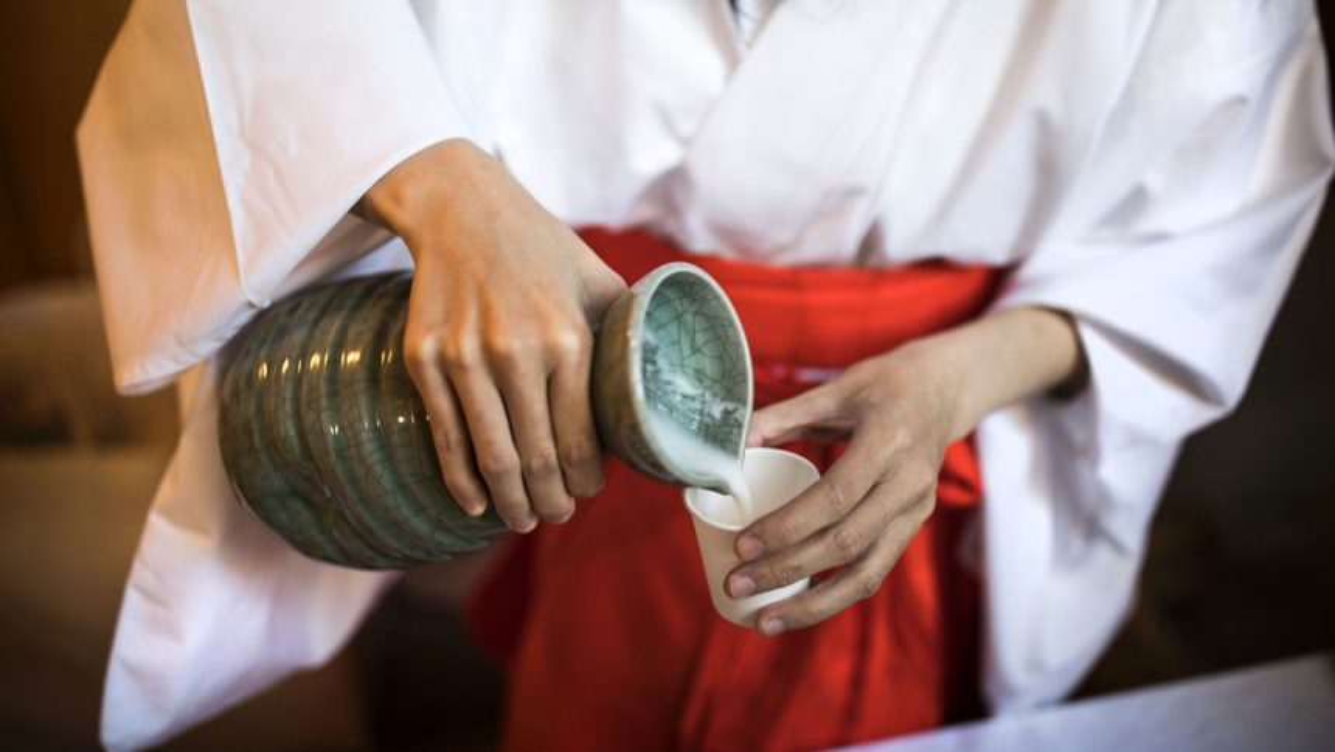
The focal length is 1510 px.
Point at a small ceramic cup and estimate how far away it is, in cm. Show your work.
Position in the image: (727, 524)
Opposite edges: (717, 611), (773, 449)
Size in pixels = sqrt((773 - 717)**2 + (611 - 449)**2) = 171 px
Real size ~ 7.2 cm
Depth = focal length * real size / size in pixels = 1510 * 7.2 / 171 = 63.6 cm
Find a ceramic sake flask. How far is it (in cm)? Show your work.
Position in the image: (377, 437)
Opposite edges: (224, 451), (750, 362)
Size in pixels = sqrt((750 - 224)**2 + (451 - 362)**2) = 533 px
Real size ~ 21.4 cm
Depth = focal length * real size / size in pixels = 1510 * 21.4 / 533 = 60.6 cm
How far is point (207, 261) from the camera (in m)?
0.657
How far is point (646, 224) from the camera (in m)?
0.749
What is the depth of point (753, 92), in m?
0.684
